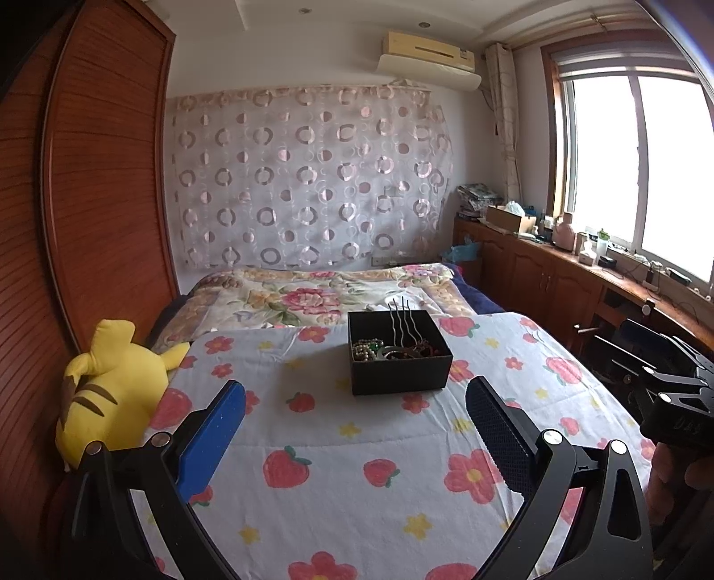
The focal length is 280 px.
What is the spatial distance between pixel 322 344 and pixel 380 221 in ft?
6.15

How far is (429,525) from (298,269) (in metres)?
2.14

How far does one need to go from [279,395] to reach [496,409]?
30.3cm

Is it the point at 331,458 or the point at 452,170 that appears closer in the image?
the point at 331,458

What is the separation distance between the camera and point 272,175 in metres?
1.83

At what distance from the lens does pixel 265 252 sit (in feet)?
6.81

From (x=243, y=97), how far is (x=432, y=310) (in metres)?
2.01

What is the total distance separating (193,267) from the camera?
78.11 inches

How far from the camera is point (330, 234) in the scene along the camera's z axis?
6.975ft

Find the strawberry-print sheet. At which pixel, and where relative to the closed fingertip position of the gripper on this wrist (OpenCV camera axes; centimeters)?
[357,490], offset (0.1, 14.4, 8.7)

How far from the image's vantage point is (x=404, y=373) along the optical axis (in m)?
0.33

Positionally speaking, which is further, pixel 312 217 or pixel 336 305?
pixel 312 217

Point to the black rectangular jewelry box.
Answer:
(400,356)

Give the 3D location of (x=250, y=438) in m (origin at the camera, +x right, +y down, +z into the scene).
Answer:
(-0.120, 0.153, 0.267)

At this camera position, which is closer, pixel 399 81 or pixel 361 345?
pixel 361 345

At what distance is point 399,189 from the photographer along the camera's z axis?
2.05m

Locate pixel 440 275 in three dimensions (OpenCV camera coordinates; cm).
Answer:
(44.8, -14.9, 141.3)

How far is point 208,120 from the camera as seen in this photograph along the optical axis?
4.987 ft

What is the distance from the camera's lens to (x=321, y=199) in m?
1.99
